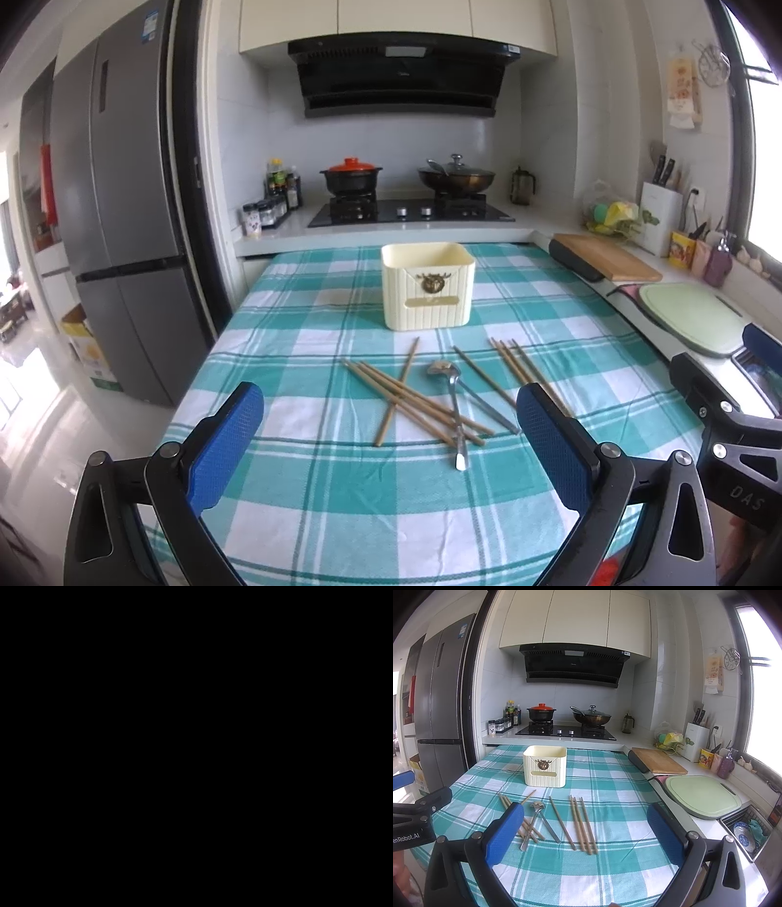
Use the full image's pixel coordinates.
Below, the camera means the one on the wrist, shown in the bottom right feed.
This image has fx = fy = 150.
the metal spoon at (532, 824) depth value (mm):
362
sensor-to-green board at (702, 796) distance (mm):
417
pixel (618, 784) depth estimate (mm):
621
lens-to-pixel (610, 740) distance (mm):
1069
